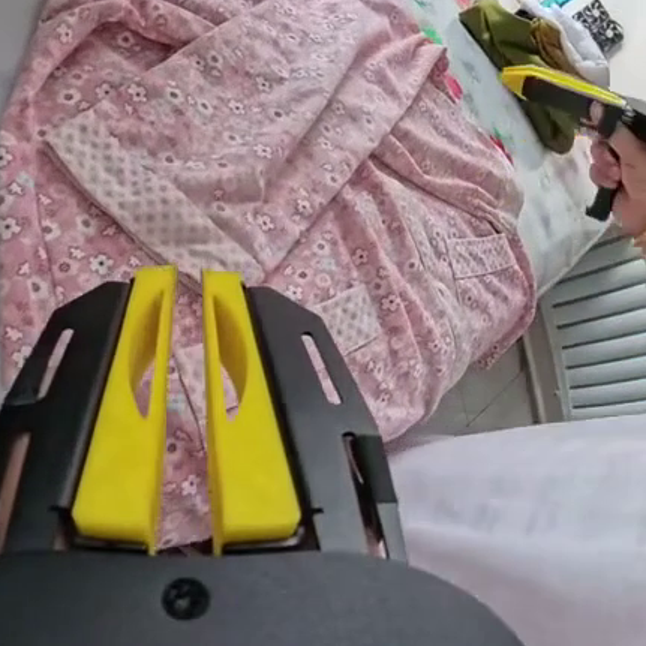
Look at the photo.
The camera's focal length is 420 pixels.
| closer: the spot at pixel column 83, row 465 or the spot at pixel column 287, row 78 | spot at pixel column 83, row 465 |
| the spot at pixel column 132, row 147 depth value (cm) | 24.0 |
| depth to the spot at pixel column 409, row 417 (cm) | 36.7 |
